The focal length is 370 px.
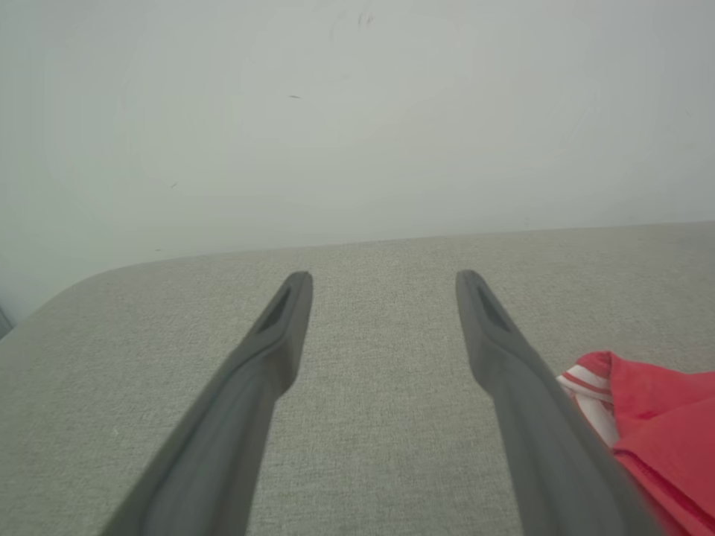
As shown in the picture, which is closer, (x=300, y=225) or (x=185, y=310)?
(x=185, y=310)

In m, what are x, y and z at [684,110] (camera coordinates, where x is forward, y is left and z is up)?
(0.518, -0.530, 0.257)

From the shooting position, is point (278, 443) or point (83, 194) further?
point (83, 194)

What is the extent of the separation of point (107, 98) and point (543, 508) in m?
0.681

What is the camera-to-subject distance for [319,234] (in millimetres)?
643

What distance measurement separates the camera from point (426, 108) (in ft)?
1.749

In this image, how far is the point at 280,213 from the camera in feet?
2.053

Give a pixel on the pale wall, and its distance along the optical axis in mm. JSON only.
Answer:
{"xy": [369, 112], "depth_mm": 540}

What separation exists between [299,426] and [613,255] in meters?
0.358

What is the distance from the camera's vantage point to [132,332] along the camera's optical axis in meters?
0.343

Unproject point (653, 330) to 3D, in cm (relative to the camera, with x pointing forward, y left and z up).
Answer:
(26.3, -23.3, -5.0)

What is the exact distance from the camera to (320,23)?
0.484 meters

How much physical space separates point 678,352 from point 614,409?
9.2 cm

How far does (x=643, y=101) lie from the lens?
51.5 centimetres

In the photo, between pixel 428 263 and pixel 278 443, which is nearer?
pixel 278 443

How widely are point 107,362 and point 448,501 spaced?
0.912 ft

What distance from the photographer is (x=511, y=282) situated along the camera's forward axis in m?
0.341

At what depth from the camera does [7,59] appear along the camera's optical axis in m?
0.516
